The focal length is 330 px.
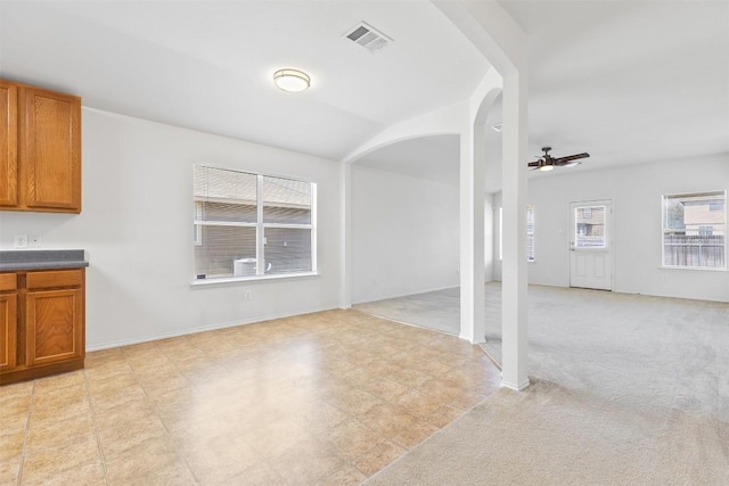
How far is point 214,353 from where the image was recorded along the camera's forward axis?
3.49 metres

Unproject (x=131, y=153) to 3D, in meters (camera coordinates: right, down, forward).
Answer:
(-2.67, -1.03, 3.79)

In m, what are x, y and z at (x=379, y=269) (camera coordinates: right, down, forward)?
(0.31, 0.53, 6.68)

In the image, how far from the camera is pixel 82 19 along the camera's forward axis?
256 centimetres

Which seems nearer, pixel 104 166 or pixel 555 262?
pixel 104 166

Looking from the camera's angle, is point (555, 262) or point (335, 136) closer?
point (335, 136)

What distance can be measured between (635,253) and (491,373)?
252 inches

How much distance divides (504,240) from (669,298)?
6.27 metres

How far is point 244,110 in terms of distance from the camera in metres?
3.97

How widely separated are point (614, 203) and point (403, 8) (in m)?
7.31

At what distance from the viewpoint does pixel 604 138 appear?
536 centimetres

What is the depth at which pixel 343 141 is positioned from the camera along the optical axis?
5070 millimetres

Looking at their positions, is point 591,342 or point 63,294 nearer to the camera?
point 63,294

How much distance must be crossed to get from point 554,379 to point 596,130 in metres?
4.05

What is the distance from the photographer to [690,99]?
3844mm

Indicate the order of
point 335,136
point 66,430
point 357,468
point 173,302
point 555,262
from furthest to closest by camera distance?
point 555,262, point 335,136, point 173,302, point 66,430, point 357,468

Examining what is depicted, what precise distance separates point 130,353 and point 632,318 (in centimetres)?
665

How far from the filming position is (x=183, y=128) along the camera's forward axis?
414 cm

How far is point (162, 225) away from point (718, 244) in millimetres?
9450

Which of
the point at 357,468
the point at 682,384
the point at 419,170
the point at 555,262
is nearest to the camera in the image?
the point at 357,468

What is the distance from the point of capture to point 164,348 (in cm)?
364

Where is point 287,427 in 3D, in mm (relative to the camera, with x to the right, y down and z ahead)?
(-491, 1179, 2115)

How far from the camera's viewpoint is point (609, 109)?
4.20 m
